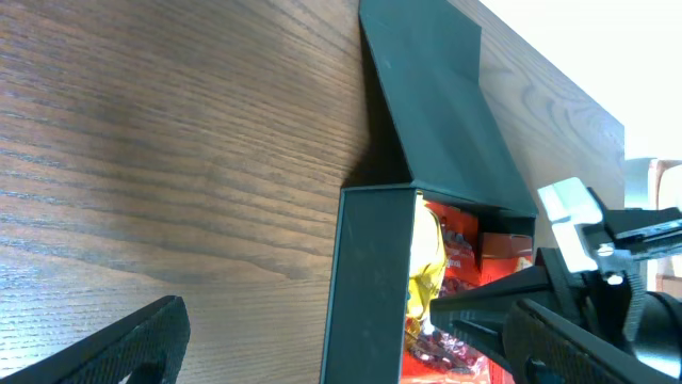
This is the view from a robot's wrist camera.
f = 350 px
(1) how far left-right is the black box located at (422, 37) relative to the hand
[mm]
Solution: Right by 85 millimetres.
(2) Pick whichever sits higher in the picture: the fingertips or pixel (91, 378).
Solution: The fingertips.
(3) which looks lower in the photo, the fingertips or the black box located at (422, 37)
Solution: The fingertips.
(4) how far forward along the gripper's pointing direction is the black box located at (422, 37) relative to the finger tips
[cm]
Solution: Approximately 33.6 centimetres.
